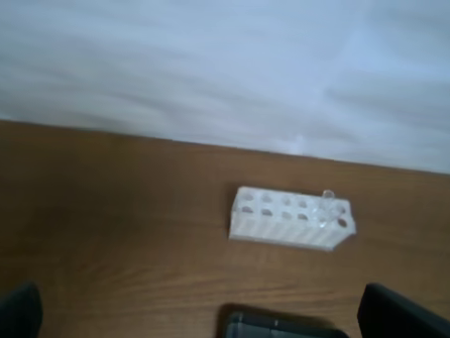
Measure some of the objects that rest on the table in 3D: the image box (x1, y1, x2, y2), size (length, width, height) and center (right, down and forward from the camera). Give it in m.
- white tube rack: [229, 187, 356, 251]; [0.186, 0.056, 0.086]; [0.100, 0.087, 0.541] m

